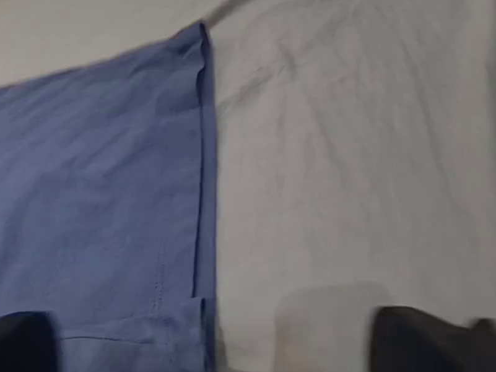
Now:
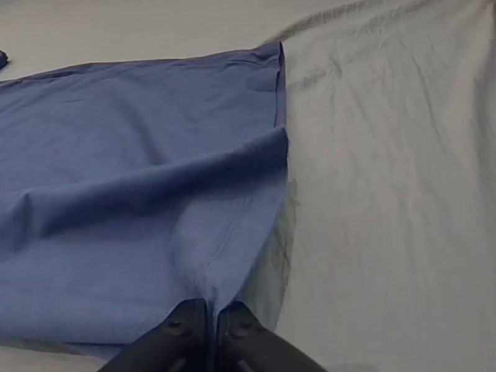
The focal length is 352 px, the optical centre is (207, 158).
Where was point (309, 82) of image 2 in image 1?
[248, 92]
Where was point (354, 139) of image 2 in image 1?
[314, 201]
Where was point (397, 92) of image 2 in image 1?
[380, 99]
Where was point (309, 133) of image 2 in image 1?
[245, 195]
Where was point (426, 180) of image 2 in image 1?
[427, 273]
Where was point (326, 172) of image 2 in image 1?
[267, 274]
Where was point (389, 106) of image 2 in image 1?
[369, 128]
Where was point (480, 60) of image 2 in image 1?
[486, 31]
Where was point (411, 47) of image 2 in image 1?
[392, 18]
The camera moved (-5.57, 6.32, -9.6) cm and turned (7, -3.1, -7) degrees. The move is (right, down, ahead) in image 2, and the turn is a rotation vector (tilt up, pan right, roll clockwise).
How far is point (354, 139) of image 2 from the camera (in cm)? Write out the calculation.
In image 1: (314, 201)
Lens distortion: too large to triangulate
Depth by eye: about 25.8 cm
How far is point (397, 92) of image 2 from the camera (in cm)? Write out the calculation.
In image 1: (380, 99)
Lens distortion: too large to triangulate
Depth by eye: about 29.6 cm
